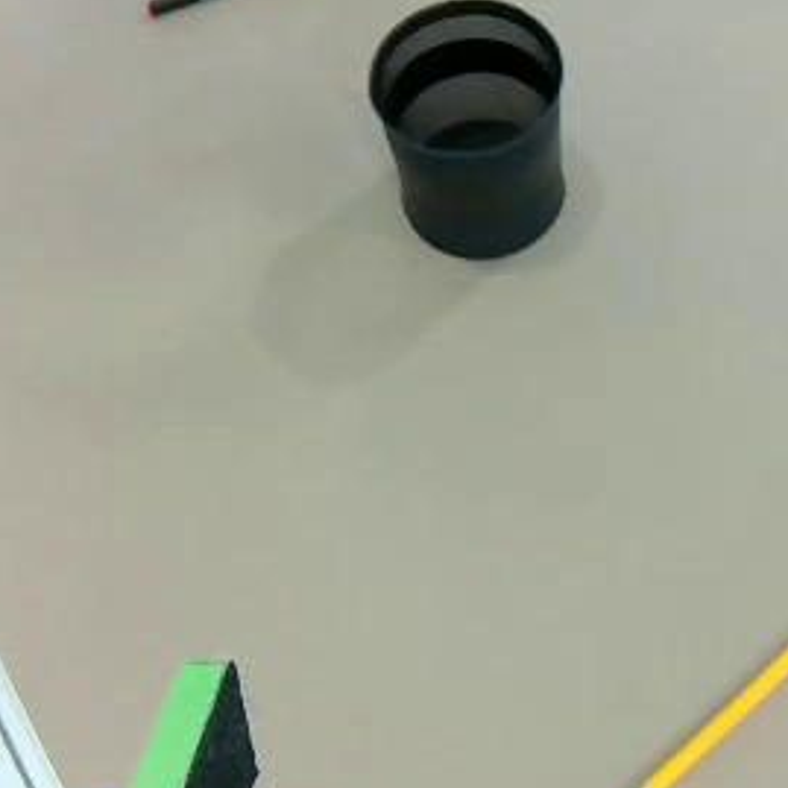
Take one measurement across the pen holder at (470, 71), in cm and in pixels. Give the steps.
Real size ~ 12.1 cm
Edge pixels: (463, 1), (469, 255)
Apparent size = sqrt((469 - 463)**2 + (255 - 1)**2) = 254 px
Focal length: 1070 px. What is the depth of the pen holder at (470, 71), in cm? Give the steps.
Depth = focal length * real size / apparent size = 1070 * 12.1 / 254 = 51.0 cm
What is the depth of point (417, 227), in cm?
51.8
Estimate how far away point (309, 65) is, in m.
0.564
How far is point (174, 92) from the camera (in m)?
0.564
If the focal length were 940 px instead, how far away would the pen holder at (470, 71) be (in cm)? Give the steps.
Depth = focal length * real size / apparent size = 940 * 12.1 / 254 = 44.8 cm
